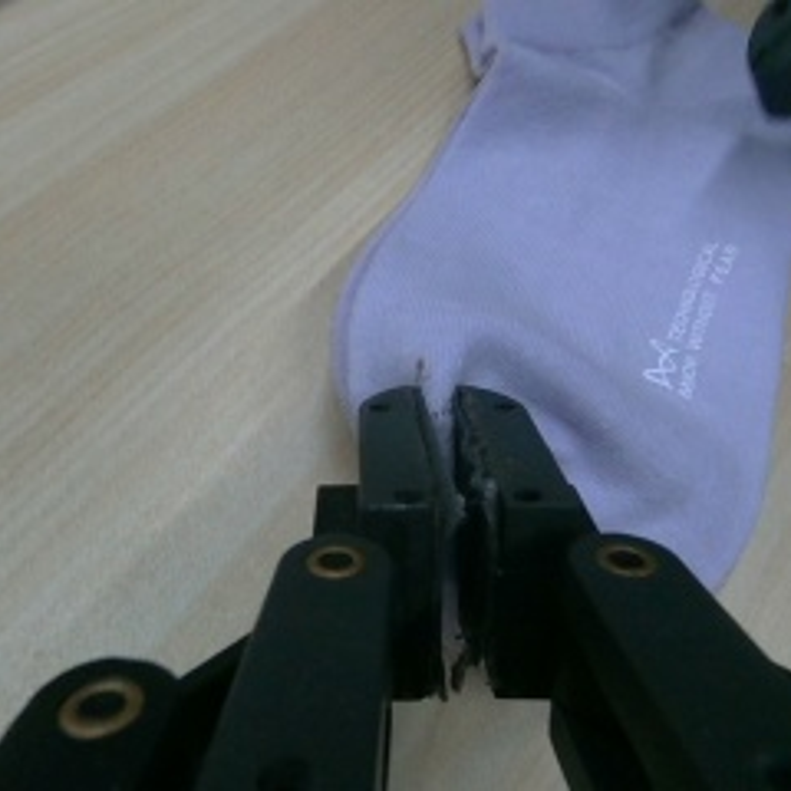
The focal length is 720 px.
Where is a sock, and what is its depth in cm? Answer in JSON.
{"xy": [571, 278], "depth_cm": 14.4}
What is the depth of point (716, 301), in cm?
14.9
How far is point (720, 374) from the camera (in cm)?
13.6
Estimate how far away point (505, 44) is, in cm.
17.9
